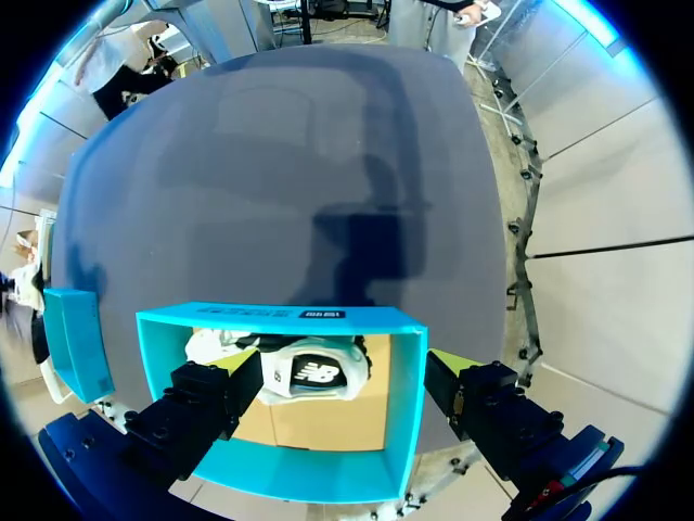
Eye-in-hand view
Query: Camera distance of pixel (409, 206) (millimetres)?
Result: 367
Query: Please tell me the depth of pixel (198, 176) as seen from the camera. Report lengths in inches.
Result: 14.3
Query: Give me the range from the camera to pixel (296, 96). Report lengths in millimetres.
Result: 375
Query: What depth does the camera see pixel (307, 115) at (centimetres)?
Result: 37.3
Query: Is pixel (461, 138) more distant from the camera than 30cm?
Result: Yes
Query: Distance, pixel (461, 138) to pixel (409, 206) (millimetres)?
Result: 212
